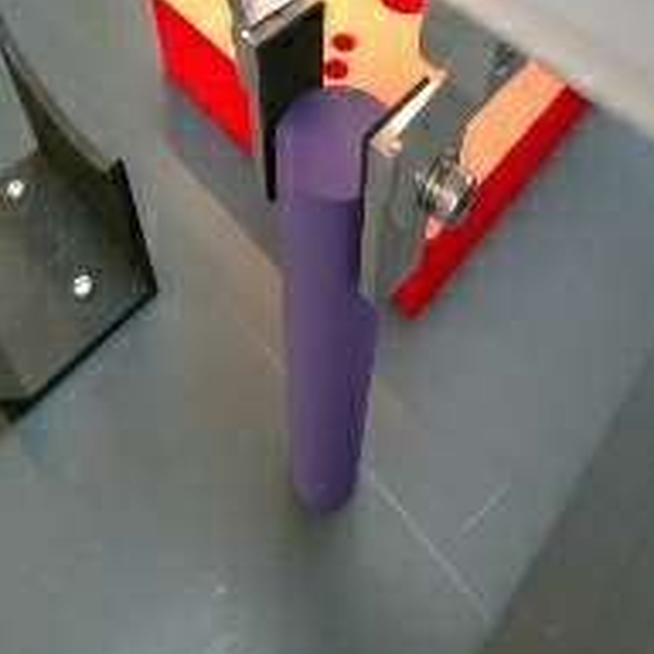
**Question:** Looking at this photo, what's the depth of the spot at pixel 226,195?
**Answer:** approximately 0.327m

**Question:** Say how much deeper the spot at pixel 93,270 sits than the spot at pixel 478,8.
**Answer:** approximately 0.215m

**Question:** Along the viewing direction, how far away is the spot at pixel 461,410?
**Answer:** approximately 0.271m

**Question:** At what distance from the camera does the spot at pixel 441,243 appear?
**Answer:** approximately 0.269m

